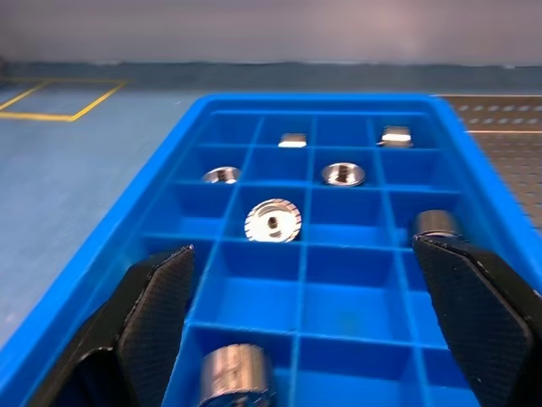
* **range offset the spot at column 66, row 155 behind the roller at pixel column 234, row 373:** 28 centimeters
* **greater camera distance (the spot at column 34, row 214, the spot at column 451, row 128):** The spot at column 34, row 214
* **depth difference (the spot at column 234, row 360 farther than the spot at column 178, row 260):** 7 centimeters
